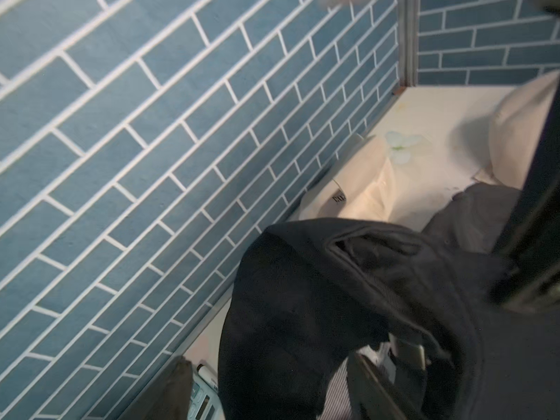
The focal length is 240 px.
Point <20, 211> and point <254, 116>: how much farther off is the second one in inches?
6.3 in, approximately.
For this image, is point <140, 223> less than 6 in away from the camera? Reply YES or NO.
NO
Compute the depth of point <280, 120> in camera coordinates. Use inches.
18.6 in or so.
depth of point <68, 38>
Use inches.
It's about 9.9 in away.
For this image, determine the depth of point <145, 354>. Use inches.
Roughly 17.2 in.
If you measured straight from point <182, 323> to point <254, 116> with a ruler, what would you get in inches?
approx 16.1 in
